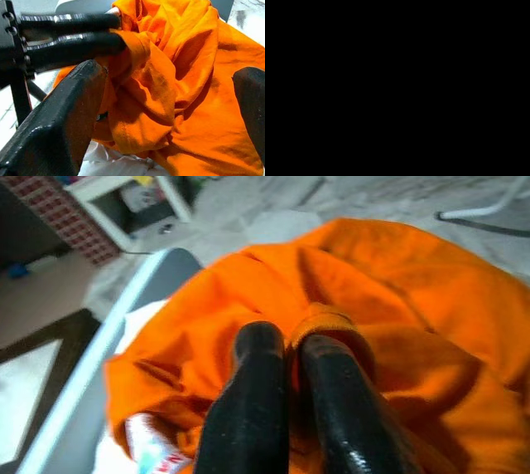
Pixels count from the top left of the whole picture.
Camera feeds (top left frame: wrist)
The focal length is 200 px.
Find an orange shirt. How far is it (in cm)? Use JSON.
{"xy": [191, 79], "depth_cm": 22.9}
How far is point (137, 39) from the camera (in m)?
0.170
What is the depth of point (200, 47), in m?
0.236
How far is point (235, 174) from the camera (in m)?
0.203
